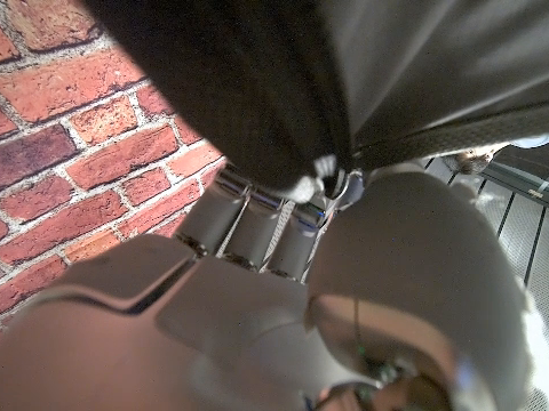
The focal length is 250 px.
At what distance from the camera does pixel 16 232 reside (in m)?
0.456

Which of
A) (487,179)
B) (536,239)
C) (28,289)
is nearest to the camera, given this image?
(28,289)

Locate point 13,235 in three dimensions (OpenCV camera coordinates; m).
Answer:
(-0.416, 0.047, 0.456)

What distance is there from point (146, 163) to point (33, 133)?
0.526 ft

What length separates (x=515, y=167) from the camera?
4.631 feet

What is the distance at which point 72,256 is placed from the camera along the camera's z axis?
535 millimetres

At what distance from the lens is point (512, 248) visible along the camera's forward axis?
4.087 feet

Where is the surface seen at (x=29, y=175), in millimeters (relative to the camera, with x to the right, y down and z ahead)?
(-364, -41, 426)

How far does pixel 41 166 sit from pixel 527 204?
2124 mm

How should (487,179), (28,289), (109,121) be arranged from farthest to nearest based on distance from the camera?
(487,179) → (28,289) → (109,121)

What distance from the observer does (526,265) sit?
46.95 inches

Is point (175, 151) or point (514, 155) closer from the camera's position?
point (175, 151)

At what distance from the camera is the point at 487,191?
4.728 feet

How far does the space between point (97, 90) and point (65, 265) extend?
0.321 m

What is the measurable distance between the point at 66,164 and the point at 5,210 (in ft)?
0.329

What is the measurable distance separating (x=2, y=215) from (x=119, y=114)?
0.713 feet

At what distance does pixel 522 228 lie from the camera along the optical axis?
130.6cm

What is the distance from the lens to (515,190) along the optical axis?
1435mm

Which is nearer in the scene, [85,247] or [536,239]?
[85,247]

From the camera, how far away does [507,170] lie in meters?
1.425

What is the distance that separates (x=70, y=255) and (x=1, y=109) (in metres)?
0.264

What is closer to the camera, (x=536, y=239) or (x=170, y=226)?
(x=170, y=226)

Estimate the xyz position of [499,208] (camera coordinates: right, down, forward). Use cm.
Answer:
(134.1, 1.6, 138.1)
